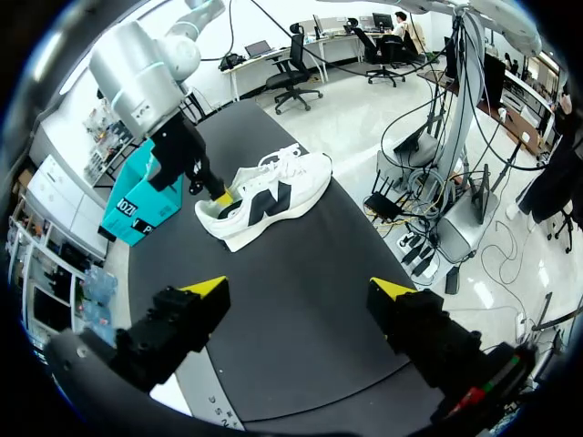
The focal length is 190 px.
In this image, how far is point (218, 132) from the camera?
0.725 metres

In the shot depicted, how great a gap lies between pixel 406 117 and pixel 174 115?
7.165 feet

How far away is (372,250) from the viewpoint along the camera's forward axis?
314 millimetres

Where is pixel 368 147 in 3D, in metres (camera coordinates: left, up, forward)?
(-0.638, 0.589, 1.528)

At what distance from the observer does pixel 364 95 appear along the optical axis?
2.053m

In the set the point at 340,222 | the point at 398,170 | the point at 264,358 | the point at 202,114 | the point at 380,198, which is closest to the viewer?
the point at 264,358

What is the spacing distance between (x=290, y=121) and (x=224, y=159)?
172.9 centimetres

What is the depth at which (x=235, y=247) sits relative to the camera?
38.1 cm

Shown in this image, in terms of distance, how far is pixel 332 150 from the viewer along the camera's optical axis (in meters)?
1.603

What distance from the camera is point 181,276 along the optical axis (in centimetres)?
38.6

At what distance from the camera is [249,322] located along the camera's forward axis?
0.978ft

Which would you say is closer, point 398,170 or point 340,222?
point 340,222

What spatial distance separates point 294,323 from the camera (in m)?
0.281

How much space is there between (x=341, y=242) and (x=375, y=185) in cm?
88.3

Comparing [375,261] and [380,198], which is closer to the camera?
[375,261]

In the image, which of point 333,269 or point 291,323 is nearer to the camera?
point 291,323

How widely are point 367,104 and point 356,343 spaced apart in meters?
2.390

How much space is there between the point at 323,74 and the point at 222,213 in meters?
3.266

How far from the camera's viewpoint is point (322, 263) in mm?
326

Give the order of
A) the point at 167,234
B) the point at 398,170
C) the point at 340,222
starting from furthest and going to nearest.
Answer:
the point at 398,170 > the point at 167,234 > the point at 340,222

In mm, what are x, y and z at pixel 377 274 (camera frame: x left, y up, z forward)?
(-137, -101, 290)

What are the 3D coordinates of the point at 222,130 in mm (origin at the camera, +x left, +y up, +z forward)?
(309, 355, 720)

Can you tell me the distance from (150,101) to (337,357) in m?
0.448
